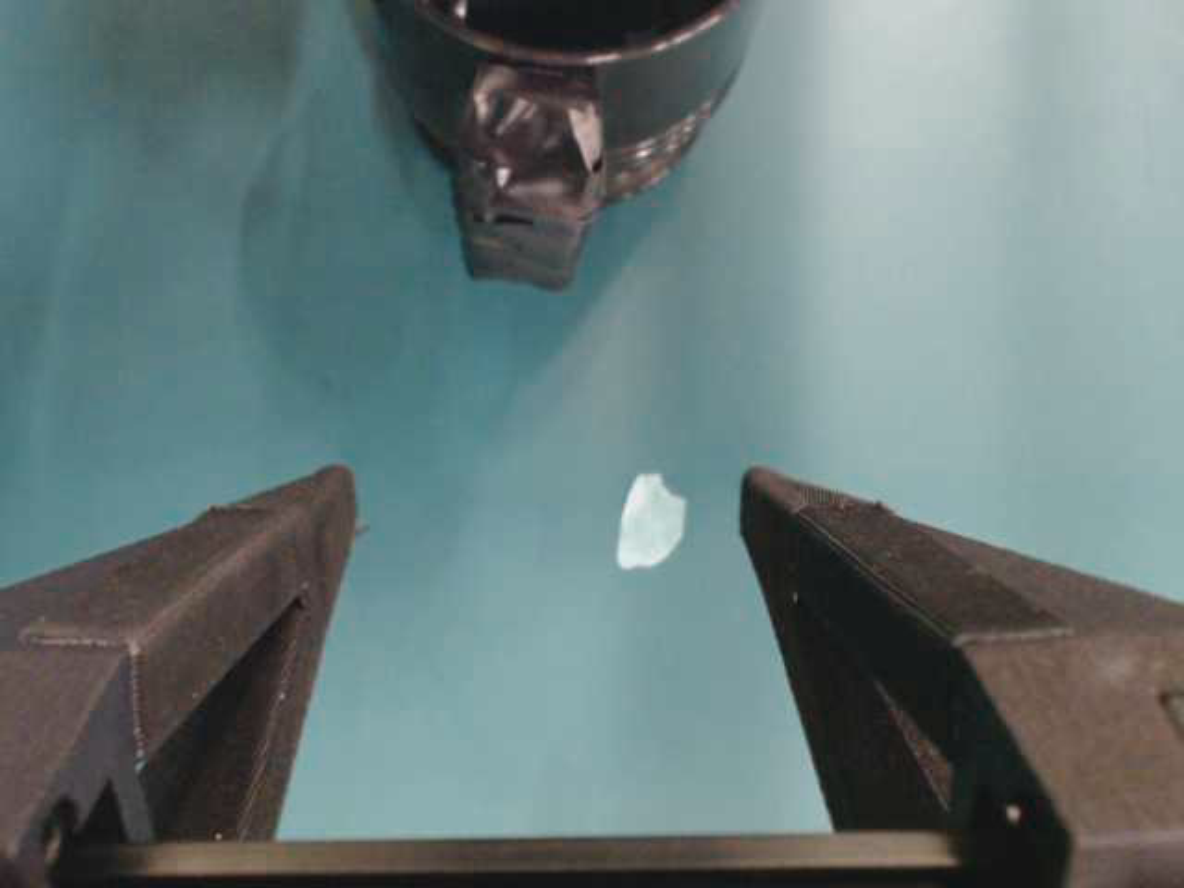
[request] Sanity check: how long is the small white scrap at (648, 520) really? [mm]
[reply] 19 mm
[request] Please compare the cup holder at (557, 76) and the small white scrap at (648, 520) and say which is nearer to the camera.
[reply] the cup holder
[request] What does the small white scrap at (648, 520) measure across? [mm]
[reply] 13 mm
